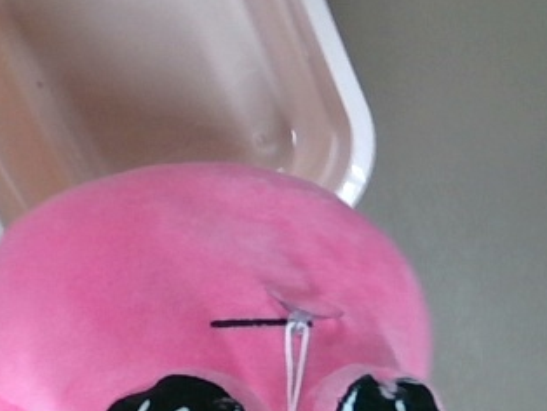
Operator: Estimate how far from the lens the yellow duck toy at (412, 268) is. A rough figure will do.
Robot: Not in the image
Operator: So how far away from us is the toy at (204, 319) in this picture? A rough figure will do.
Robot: Approx. 19cm
